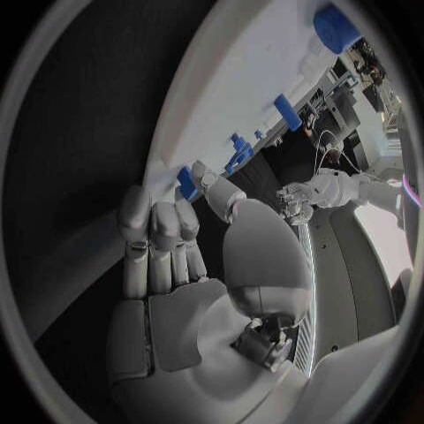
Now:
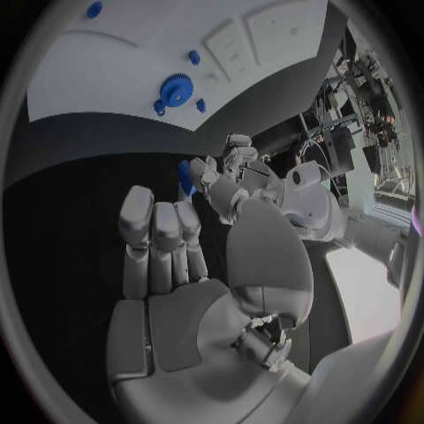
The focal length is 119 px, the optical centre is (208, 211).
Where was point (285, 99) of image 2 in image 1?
[297, 107]
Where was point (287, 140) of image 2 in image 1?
hidden
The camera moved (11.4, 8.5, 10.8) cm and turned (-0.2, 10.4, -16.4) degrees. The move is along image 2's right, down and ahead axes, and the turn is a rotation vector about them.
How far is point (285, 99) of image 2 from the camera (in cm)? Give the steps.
Same point in image 1: (297, 107)
Lens distortion: too large to triangulate
Depth ≈ 30.4 cm
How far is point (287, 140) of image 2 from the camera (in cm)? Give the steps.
Same point in image 1: hidden, so can't triangulate
Depth ≈ 120.0 cm
